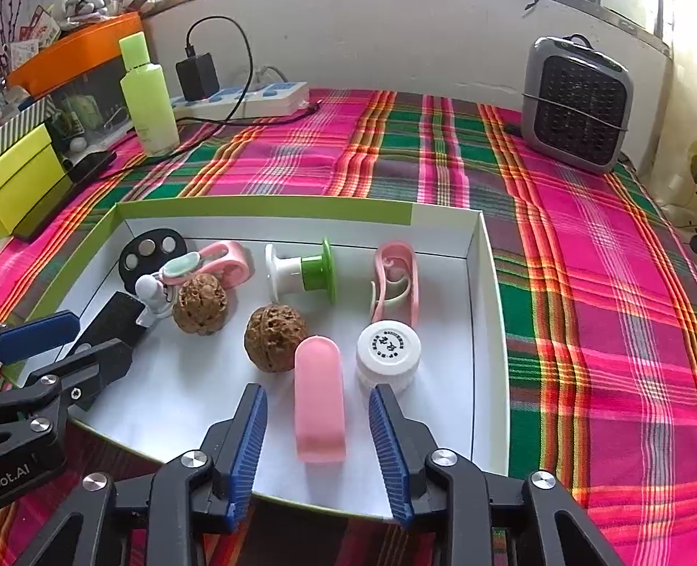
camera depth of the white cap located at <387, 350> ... 133 mm
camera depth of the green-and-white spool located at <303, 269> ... 156 mm
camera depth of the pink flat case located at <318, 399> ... 116 mm
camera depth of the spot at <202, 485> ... 67 mm
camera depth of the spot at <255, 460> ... 89 mm
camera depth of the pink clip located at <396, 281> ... 163 mm
